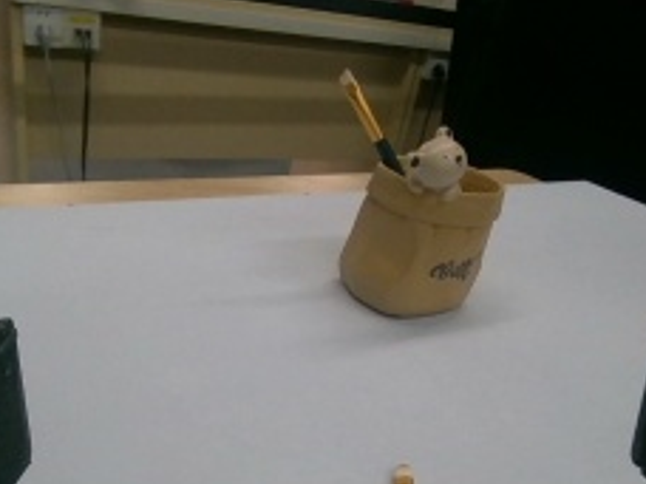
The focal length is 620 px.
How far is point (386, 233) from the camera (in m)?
0.34
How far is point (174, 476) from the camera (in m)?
0.23
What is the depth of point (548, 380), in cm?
33.0
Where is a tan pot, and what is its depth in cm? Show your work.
Location: (417, 236)
Edge pixels: (358, 216), (481, 259)
Apparent size = √((481 - 358)² + (259 - 216)²) = 130 px
Actual size ≈ 7.6 cm
Distance from the camera = focal length · actual size / apparent size = 620 · 7.6 / 130 = 36.2 cm
